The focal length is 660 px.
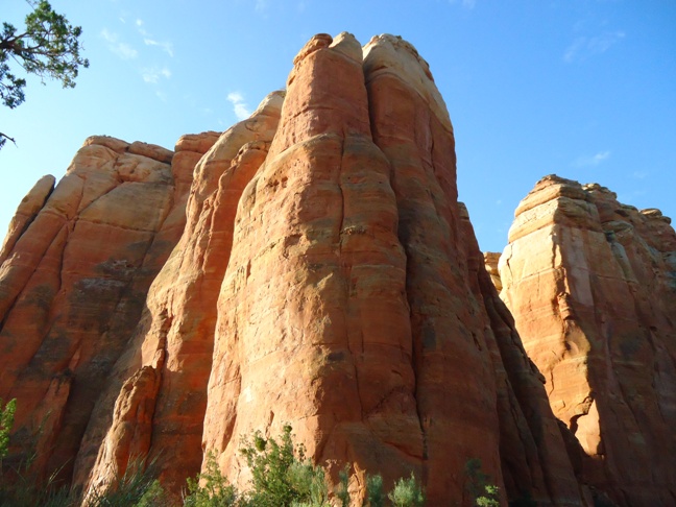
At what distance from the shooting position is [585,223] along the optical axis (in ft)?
114

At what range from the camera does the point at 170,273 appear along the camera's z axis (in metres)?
27.5

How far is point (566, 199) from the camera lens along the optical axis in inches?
1394

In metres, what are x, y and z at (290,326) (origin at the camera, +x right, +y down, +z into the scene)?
(-1.17, 1.78, 16.30)

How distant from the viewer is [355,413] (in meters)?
14.6

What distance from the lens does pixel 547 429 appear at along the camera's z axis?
21.5m

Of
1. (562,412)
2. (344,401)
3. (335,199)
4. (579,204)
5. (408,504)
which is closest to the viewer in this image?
(408,504)

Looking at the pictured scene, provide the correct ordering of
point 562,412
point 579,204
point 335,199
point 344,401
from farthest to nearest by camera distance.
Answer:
point 579,204
point 562,412
point 335,199
point 344,401

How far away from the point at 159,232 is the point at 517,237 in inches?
768

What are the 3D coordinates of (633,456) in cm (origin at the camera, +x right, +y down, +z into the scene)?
(1215, 834, 2723)

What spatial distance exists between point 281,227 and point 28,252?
18.9 meters

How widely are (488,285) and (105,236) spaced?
63.5 ft

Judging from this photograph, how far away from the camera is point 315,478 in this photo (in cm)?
1295

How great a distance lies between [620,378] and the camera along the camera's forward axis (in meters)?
30.2

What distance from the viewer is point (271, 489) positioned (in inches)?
532

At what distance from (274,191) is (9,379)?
1546 centimetres

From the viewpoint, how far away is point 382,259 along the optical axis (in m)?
17.2

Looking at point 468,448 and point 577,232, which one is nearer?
point 468,448

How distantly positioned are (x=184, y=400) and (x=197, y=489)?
740 cm

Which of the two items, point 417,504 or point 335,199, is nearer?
point 417,504

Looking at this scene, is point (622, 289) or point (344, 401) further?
point (622, 289)

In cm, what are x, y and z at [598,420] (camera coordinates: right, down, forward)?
(1098, 706, 2795)

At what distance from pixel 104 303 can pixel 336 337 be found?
18.6m
